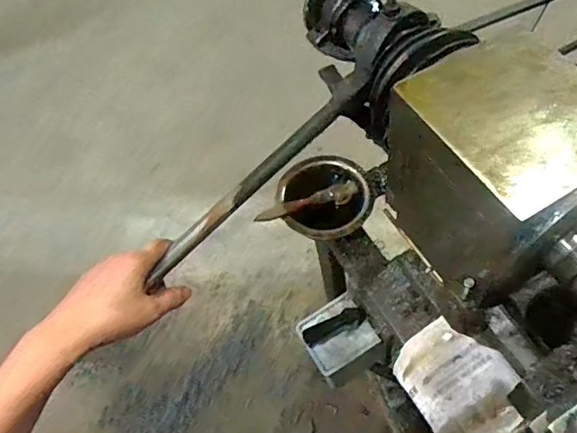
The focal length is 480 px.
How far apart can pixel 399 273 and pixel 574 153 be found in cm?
33.6

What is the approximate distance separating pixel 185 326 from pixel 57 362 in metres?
1.105

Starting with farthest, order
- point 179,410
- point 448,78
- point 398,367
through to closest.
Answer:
point 179,410, point 398,367, point 448,78

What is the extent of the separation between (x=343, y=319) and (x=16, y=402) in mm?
391

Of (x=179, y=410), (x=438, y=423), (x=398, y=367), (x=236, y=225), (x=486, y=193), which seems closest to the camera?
(x=486, y=193)

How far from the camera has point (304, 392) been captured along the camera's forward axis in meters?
1.297

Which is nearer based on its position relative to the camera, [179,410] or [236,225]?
[179,410]

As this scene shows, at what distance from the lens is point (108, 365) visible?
4.606 feet

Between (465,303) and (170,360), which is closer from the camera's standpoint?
(465,303)

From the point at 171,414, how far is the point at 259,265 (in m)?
0.474

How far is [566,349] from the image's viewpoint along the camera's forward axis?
432mm

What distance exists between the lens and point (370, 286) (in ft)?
2.179

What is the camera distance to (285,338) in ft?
4.477

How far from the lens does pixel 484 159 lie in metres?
0.366

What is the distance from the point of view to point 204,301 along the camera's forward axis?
149.1 centimetres

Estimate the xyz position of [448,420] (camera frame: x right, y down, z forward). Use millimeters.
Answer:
(193, 245, 553)

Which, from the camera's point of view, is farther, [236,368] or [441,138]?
[236,368]

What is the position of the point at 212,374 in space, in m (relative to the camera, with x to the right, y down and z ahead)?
(-0.201, 0.435, 1.357)

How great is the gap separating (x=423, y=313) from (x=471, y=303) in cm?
15.7

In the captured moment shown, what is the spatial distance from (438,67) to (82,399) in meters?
1.286

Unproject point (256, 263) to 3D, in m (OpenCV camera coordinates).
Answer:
(-0.093, 0.146, 1.521)

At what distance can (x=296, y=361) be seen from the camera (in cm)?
133.5

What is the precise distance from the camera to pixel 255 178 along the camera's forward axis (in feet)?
1.635
